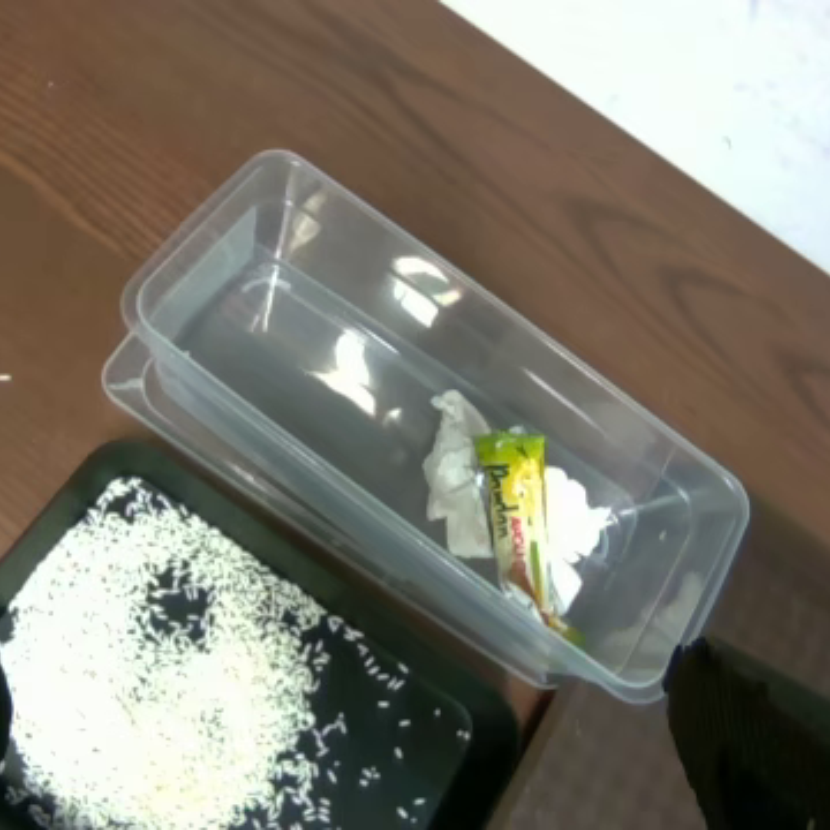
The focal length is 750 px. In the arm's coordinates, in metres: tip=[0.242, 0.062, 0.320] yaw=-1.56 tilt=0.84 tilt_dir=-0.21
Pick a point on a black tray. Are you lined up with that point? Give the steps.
Black tray: at (453, 771)
Spot straight below the gripper: (183, 694)
Offset right in the picture ≈ 0.149 m
Offset up in the picture ≈ -0.040 m
Picture right, in the arm's axes = (cos(yaw), sin(yaw)) = (cos(-1.56), sin(-1.56)) = (0.011, -1.000)
Picture up, in the arm's axes = (-sin(yaw), cos(yaw)) = (1.000, 0.011)
Move = offset right × picture right + offset up × picture up = 0.149 × (0.011, -1.000) + (-0.040) × (1.000, 0.011) = (-0.038, -0.149) m
New position = tip + move = (0.242, 0.062) + (-0.038, -0.149) = (0.204, -0.087) m
Distance to move = √((-0.038)² + (-0.149)²) = 0.154 m
Lined up (within 0.02 m)? 0.154 ≥ 0.02, so no
